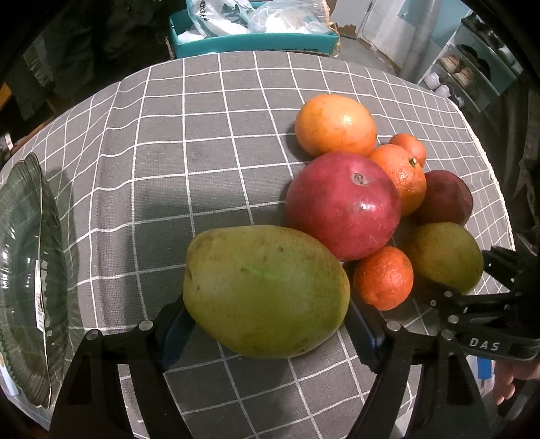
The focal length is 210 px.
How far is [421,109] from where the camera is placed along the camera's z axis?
226 mm

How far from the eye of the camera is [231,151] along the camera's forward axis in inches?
6.13

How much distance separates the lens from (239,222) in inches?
5.54

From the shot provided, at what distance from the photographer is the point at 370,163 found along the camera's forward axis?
4.35 inches

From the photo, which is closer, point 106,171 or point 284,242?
point 284,242

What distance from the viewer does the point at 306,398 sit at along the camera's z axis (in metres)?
0.106

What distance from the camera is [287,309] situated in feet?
0.220

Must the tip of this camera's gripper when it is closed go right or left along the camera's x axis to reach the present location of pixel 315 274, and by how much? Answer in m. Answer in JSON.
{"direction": "right", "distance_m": 0.017}

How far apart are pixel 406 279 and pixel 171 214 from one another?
0.160m

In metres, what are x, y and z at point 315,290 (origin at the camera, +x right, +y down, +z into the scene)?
(0.017, 0.023, 0.072)

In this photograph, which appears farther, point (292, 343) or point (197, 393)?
point (197, 393)

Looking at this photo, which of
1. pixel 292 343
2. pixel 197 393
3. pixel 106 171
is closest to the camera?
pixel 292 343

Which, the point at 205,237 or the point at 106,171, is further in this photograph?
the point at 106,171

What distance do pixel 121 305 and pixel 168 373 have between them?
51mm

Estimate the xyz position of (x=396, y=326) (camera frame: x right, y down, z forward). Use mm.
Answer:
(52, 40, 66)

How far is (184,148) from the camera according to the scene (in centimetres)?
14.4

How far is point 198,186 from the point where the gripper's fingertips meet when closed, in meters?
0.081

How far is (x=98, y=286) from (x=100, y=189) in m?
0.071

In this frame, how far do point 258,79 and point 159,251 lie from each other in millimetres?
194

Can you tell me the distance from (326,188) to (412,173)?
8.4 cm

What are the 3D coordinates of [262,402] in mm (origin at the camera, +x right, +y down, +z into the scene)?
(-4, 116, 101)

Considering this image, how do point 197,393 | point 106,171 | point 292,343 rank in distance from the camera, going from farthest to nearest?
point 106,171 > point 197,393 > point 292,343

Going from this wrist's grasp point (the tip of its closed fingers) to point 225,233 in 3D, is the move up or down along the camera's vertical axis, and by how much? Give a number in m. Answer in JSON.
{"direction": "up", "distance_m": 0.033}

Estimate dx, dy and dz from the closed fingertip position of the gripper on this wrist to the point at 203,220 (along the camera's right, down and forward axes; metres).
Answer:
(-0.043, -0.040, 0.003)

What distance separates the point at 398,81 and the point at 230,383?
0.420 meters

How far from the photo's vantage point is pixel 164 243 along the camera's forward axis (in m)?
0.120

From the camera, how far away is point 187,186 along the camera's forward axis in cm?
13.6
